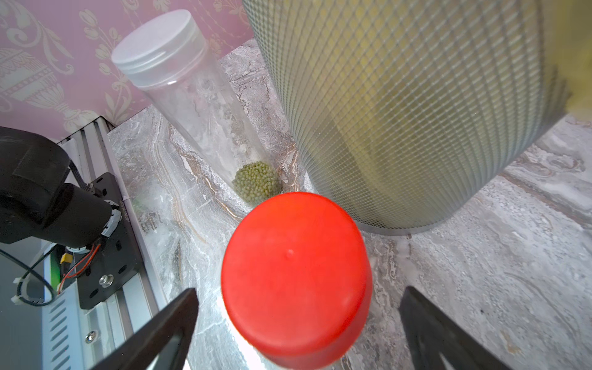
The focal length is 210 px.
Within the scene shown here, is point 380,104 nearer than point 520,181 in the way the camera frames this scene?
Yes

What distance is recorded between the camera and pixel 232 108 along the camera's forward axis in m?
0.176

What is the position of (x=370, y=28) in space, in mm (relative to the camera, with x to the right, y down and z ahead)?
(28, -53, 77)

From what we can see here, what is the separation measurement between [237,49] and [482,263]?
0.578m

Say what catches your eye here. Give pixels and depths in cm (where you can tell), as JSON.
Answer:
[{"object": "grey mesh bin", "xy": [416, 112]}, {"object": "translucent lid", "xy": [160, 45], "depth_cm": 12.0}, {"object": "red lid", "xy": [296, 265], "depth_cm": 8.5}]

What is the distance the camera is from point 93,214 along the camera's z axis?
26.2 cm

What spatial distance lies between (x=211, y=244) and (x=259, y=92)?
269 mm

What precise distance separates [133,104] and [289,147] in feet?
1.492

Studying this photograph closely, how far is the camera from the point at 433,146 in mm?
105

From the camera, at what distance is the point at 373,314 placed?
0.599 feet

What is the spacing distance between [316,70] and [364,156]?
54 mm

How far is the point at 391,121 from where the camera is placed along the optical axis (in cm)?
10.1

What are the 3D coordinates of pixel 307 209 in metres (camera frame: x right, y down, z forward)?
(0.005, 0.012, 0.098)

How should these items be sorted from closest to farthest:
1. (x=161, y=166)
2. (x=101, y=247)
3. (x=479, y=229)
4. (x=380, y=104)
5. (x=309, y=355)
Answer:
(x=309, y=355) → (x=380, y=104) → (x=479, y=229) → (x=101, y=247) → (x=161, y=166)

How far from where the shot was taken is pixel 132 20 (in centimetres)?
43.1

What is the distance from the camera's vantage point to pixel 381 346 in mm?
171

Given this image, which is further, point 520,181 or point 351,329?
point 520,181

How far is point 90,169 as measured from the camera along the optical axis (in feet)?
1.249
